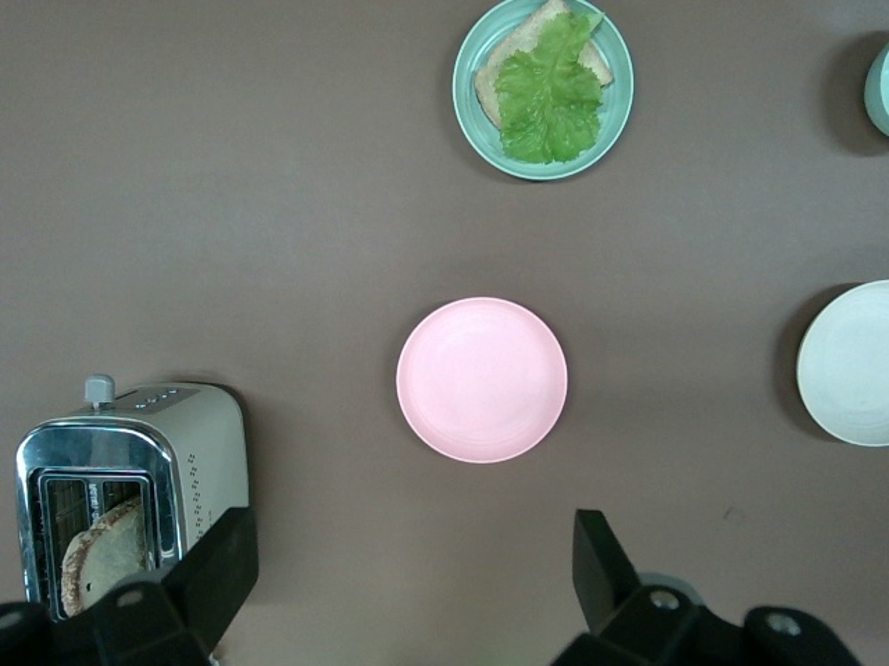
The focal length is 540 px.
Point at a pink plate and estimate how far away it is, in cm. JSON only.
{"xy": [481, 378], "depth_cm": 64.7}
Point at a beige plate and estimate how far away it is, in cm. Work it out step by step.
Location: (850, 364)
Endpoints: (842, 293), (842, 440)
Size in pixels = 440 - 293 = 147 px
True size ≈ 17.5 cm
Distance = focal length * true size / size in pixels = 540 * 17.5 / 147 = 64.3 cm
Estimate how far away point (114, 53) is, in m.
0.605
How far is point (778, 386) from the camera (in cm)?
64.8
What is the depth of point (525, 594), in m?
0.686
